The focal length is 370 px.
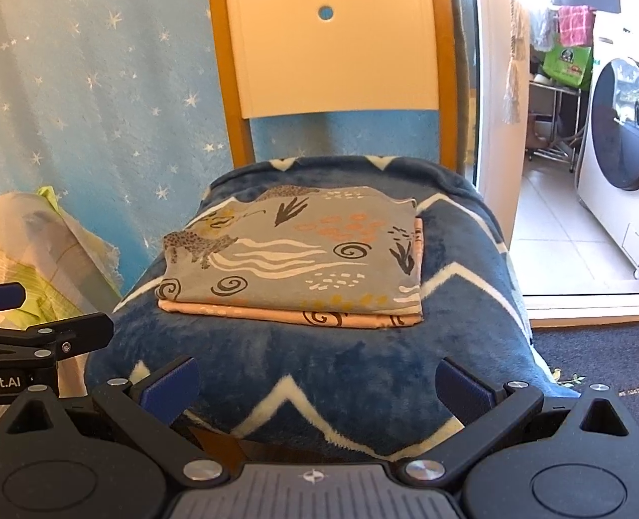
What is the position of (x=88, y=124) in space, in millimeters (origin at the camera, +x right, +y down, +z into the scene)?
(-449, -270, 601)

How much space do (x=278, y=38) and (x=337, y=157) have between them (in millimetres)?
216

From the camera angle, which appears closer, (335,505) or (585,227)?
(335,505)

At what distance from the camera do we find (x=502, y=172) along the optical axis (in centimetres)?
63.4

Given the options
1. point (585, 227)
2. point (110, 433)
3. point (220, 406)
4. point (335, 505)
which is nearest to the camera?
point (335, 505)

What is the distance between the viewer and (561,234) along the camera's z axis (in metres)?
1.201

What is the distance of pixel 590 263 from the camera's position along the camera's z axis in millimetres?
1043

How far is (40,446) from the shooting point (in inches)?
1.99

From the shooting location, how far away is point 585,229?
120.6 cm

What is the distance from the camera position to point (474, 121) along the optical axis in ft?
1.924

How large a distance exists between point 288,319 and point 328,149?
430 mm

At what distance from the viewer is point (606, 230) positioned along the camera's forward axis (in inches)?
46.17

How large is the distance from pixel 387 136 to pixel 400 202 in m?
0.246

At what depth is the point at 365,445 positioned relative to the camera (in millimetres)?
267

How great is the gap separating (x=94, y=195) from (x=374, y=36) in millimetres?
619

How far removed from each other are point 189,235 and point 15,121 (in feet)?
1.817

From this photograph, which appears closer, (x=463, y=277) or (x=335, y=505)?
(x=335, y=505)

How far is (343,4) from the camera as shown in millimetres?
468

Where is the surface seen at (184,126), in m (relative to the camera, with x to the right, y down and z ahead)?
(-0.254, -0.255, 0.649)

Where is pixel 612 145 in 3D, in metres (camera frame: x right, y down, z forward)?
(1.062, -0.432, 1.016)

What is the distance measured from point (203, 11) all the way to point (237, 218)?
1.320 ft

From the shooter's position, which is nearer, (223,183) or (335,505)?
(335,505)

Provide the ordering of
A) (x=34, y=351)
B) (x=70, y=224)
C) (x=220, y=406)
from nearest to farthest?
1. (x=34, y=351)
2. (x=220, y=406)
3. (x=70, y=224)
